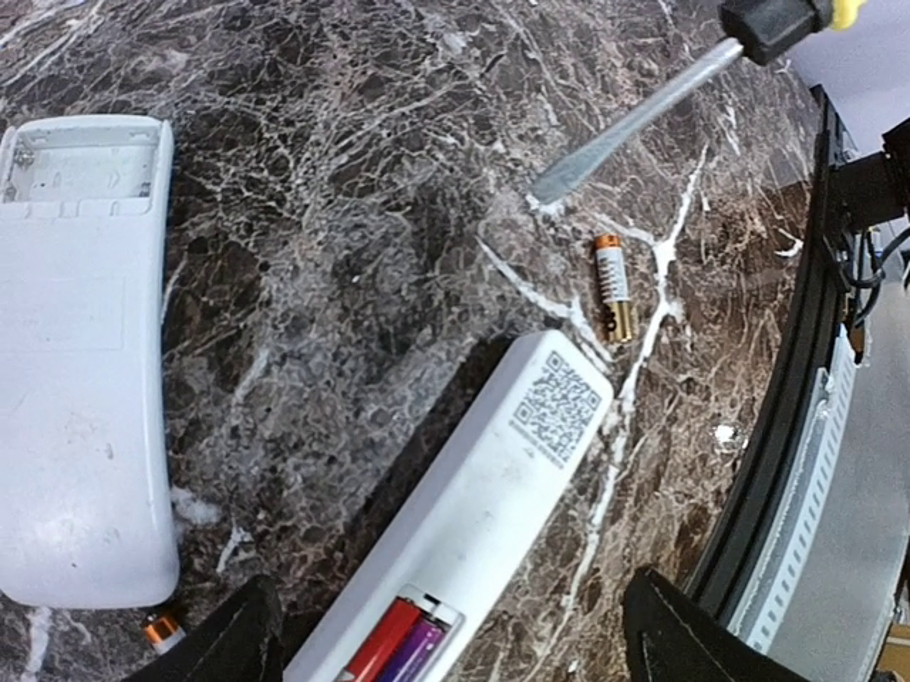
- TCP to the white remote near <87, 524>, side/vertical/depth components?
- left by 8.7 cm, up by 1.1 cm, forward by 0.1 cm
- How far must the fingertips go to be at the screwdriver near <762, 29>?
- 12.2 cm
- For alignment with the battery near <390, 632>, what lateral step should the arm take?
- left by 1.7 cm
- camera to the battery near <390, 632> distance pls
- 11.5 cm
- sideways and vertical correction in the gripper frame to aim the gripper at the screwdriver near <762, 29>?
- right by 4.9 cm, up by 11.1 cm
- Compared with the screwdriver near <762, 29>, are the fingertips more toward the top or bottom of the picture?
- bottom
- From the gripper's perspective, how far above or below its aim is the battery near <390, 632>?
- down by 3.1 cm
